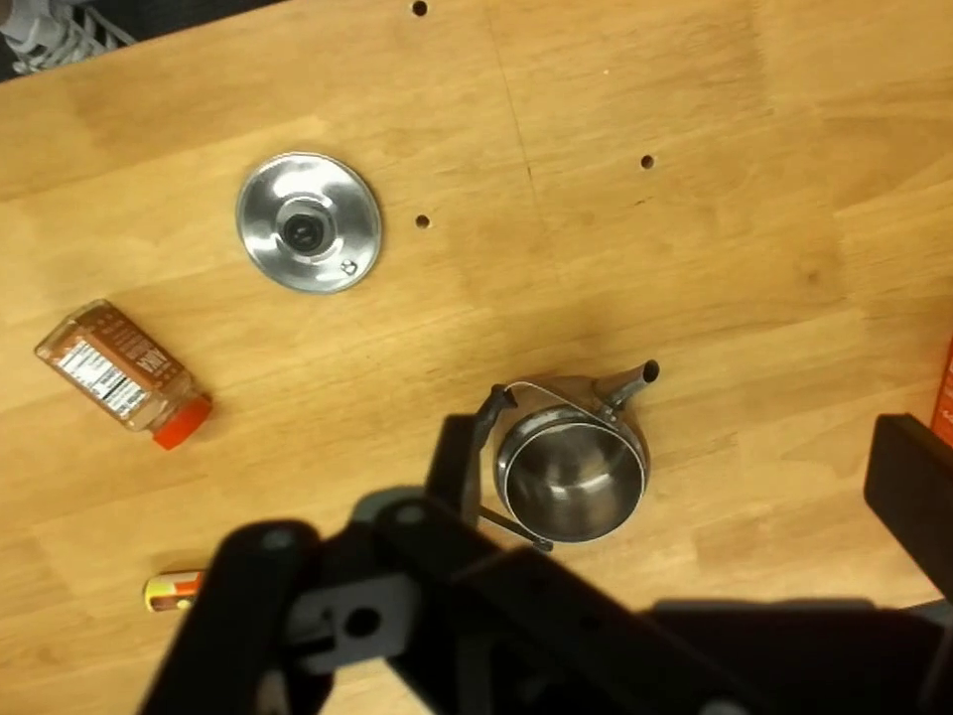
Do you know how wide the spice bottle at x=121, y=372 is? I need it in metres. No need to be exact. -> 0.06 m or so.
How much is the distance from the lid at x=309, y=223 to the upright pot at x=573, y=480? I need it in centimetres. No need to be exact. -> Approximately 26 cm.
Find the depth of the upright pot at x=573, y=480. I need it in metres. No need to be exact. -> 0.54 m.
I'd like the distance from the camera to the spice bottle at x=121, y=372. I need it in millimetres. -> About 487 mm from the camera.
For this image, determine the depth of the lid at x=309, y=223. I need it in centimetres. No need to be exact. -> Approximately 47 cm.
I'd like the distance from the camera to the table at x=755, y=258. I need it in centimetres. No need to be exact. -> The camera is 53 cm from the table at x=755, y=258.
